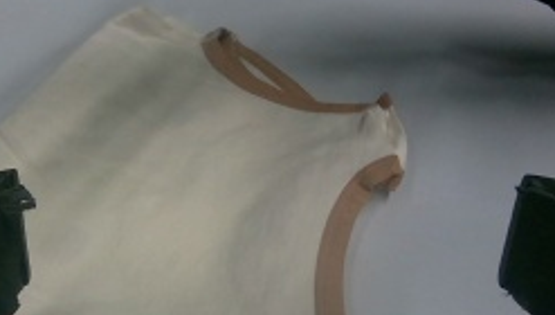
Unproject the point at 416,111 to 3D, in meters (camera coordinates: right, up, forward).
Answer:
(0.086, 0.029, 0.321)

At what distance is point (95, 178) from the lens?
0.259m

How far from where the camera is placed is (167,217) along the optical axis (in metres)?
0.245

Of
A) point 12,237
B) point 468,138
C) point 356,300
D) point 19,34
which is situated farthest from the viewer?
point 19,34

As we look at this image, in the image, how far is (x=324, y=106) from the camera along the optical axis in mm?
317

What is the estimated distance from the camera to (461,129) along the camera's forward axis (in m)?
0.312

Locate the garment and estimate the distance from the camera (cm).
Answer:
[192, 208], 25.1 cm

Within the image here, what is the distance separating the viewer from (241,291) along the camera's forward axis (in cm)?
21.9

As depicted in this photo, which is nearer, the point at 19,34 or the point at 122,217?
the point at 122,217

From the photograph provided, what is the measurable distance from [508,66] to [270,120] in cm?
18.2

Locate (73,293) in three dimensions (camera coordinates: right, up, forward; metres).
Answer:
(-0.093, -0.062, 0.209)

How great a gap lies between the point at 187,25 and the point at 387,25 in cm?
15.5

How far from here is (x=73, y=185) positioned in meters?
0.255

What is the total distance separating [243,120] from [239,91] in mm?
29

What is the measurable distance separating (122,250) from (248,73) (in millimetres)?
158

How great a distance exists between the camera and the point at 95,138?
11.07 inches

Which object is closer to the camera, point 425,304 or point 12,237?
point 12,237

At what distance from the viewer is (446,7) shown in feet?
1.379
